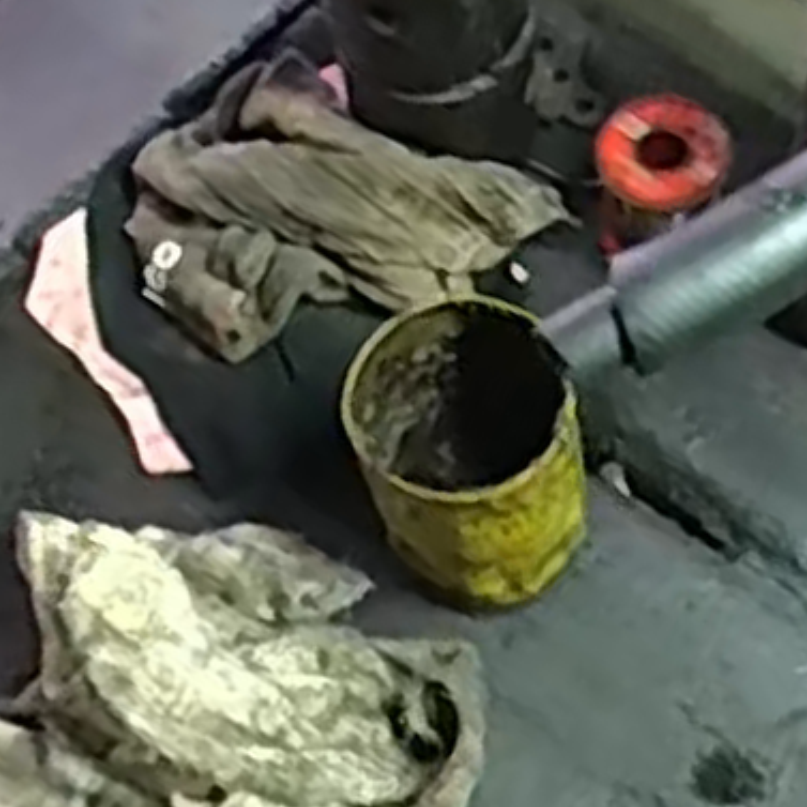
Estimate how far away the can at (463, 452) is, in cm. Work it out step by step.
Endpoints: (471, 296), (471, 610)
Real size ≈ 11.1 cm
Size in pixels = 610 - 296 = 314 px
Focal length ≈ 1610 px
Distance from the camera = focal length · real size / size in pixels = 1610 · 11.1 / 314 = 56.9 cm
